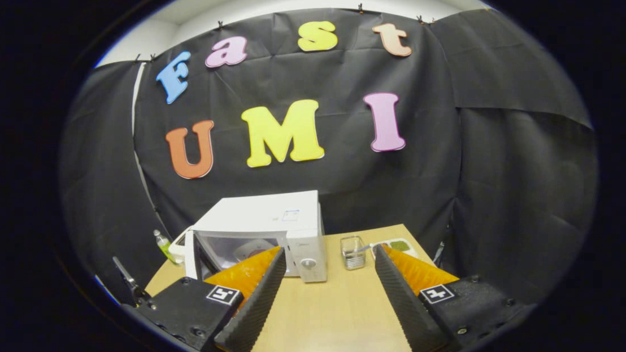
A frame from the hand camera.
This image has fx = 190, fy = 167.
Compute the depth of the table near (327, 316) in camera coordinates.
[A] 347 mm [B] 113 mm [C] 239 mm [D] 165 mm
[A] 347 mm

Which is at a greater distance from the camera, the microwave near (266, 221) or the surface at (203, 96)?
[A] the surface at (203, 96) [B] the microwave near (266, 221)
[A] the surface at (203, 96)

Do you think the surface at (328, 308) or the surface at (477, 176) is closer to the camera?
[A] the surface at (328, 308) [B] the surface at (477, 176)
[A] the surface at (328, 308)

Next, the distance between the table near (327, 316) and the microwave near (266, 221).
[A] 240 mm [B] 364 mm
[B] 364 mm

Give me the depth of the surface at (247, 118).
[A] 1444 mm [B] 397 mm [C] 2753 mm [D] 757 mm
[D] 757 mm

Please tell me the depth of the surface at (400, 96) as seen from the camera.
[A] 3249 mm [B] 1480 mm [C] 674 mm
[C] 674 mm

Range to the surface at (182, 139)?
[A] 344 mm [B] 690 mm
[B] 690 mm

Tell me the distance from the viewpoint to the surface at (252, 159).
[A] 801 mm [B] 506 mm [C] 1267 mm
[A] 801 mm

